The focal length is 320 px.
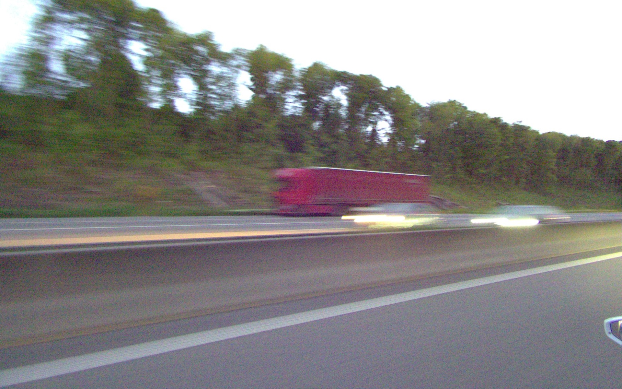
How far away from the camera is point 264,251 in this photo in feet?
14.6

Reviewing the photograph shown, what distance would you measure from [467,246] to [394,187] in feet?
80.8

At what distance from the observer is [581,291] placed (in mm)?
5273

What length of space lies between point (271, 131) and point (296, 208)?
2919 cm

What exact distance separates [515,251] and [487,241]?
3.48 feet

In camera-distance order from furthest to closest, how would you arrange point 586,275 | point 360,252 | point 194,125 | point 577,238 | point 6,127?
point 194,125
point 6,127
point 577,238
point 586,275
point 360,252

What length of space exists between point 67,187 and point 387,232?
1446 inches

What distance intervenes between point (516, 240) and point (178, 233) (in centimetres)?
1245

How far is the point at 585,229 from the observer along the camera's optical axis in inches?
396

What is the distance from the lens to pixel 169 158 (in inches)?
1829

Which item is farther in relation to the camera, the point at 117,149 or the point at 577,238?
the point at 117,149

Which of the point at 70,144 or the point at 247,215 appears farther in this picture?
the point at 70,144

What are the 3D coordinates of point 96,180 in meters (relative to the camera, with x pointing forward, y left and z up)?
(35.11, 23.86, 1.74)

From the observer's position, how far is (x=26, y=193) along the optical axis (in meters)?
29.6

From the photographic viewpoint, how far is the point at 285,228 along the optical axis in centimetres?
1674

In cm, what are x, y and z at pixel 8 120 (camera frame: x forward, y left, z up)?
(3854, 3689, 885)

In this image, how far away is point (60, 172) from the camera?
34.6 metres

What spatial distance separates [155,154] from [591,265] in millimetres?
43599

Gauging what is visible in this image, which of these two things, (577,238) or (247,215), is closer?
(577,238)

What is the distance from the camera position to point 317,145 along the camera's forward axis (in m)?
63.6

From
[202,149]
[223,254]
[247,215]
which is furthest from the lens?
[202,149]

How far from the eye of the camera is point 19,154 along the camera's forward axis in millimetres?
35984

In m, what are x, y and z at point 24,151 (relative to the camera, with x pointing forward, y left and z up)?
(33.28, 30.10, 4.57)
